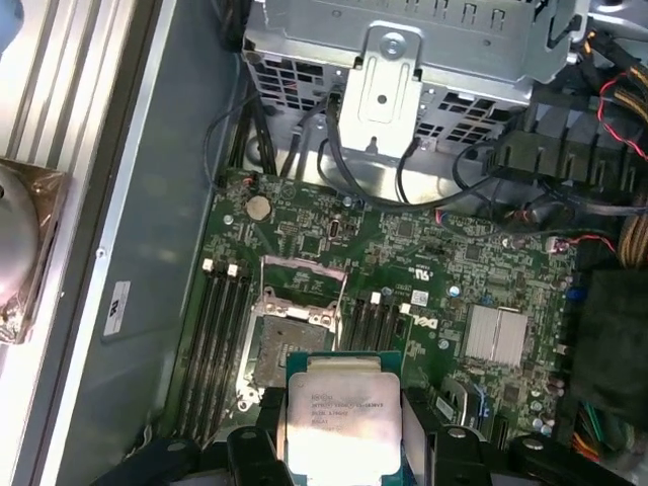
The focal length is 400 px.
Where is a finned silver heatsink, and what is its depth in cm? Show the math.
Pixel: (496, 329)
Opposite edges: (467, 330), (523, 340)
Apparent size = sqrt((523 - 467)**2 + (340 - 330)**2) = 57 px
True size ~ 4.5 cm
Depth = focal length * true size / apparent size = 400 * 4.5 / 57 = 31.6 cm
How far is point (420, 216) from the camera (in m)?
0.33
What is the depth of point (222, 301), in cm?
33.0
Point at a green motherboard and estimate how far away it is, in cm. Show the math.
Pixel: (469, 304)
Opposite edges: (189, 299), (551, 373)
Apparent size = sqrt((551 - 189)**2 + (373 - 299)**2) = 369 px
True size ~ 30.2 cm
Depth = focal length * true size / apparent size = 400 * 30.2 / 369 = 32.7 cm
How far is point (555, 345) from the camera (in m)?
0.32
